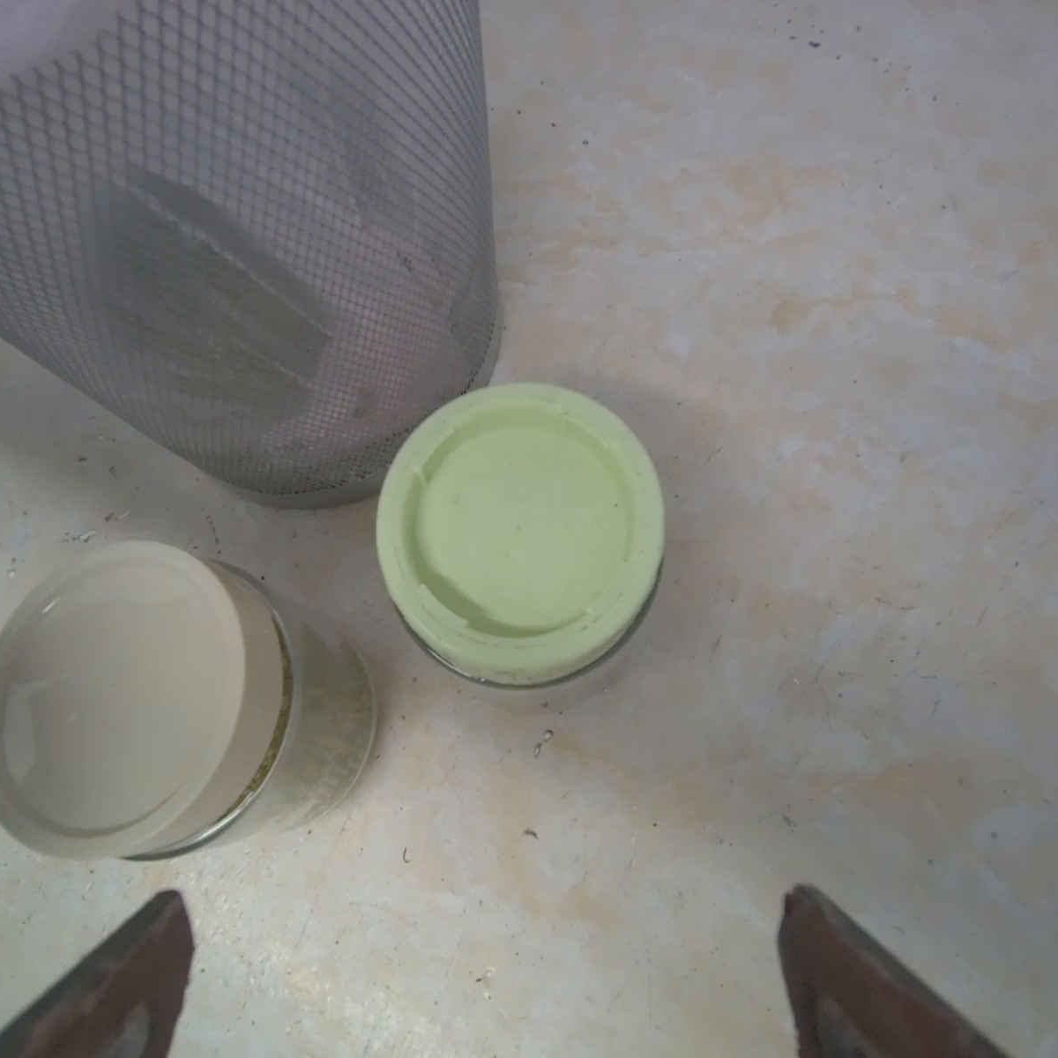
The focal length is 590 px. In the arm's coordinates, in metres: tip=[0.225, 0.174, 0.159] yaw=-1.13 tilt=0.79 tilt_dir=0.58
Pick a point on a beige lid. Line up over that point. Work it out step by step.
Beige lid: at (136, 674)
Going straight down, the gripper lands at: (544, 825)
Gap right in the picture ≈ -0.099 m
Gap up in the picture ≈ 0.041 m
Picture right, in the arm's axes = (cos(yaw), sin(yaw)) = (cos(-1.13), sin(-1.13)) = (0.427, -0.904)
Picture up, in the arm's axes = (-sin(yaw), cos(yaw)) = (0.904, 0.427)
Move = gap right × picture right + gap up × picture up = -0.099 × (0.427, -0.904) + 0.041 × (0.904, 0.427) = (-0.005, 0.107) m
Target = tip + move = (0.225, 0.174) + (-0.005, 0.107) = (0.220, 0.281) m
Distance to move = √((-0.005)² + 0.107²) = 0.107 m
Lined up before moving (within 0.02 m)? 0.107 ≥ 0.02, so no
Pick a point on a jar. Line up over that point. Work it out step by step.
Jar: at (517, 526)
Going straight down, the gripper lands at: (544, 825)
Gap right in the picture ≈ 0.001 m
Gap up in the picture ≈ 0.077 m
Picture right, in the arm's axes = (cos(yaw), sin(yaw)) = (cos(-1.13), sin(-1.13)) = (0.427, -0.904)
Picture up, in the arm's axes = (-sin(yaw), cos(yaw)) = (0.904, 0.427)
Move = gap right × picture right + gap up × picture up = 0.001 × (0.427, -0.904) + 0.077 × (0.904, 0.427) = (0.070, 0.032) m
Target = tip + move = (0.225, 0.174) + (0.070, 0.032) = (0.295, 0.206) m
Distance to move = √(0.070² + 0.032²) = 0.077 m
Lined up before moving (within 0.02 m)? 0.077 ≥ 0.02, so no
